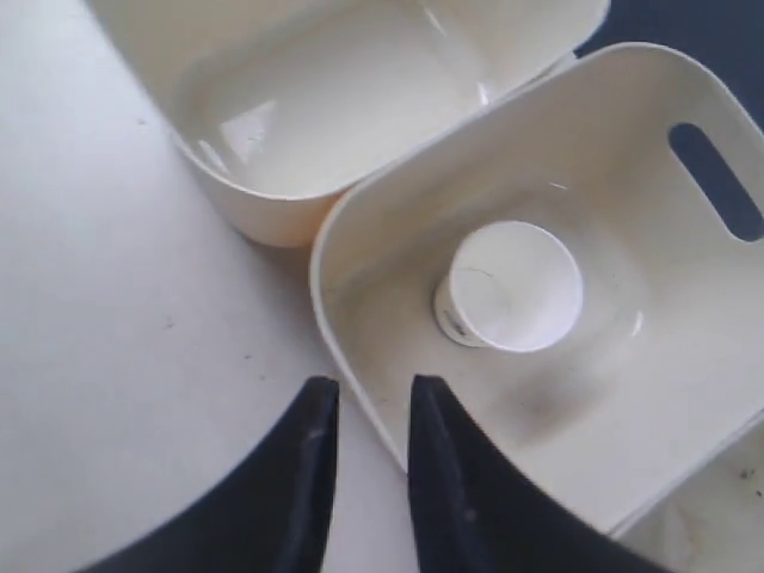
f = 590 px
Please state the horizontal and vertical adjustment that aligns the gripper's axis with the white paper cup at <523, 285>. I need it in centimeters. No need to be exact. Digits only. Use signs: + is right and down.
[9, 6]
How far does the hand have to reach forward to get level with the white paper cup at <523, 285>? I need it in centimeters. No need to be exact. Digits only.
21
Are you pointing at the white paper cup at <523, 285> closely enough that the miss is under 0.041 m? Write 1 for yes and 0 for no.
0
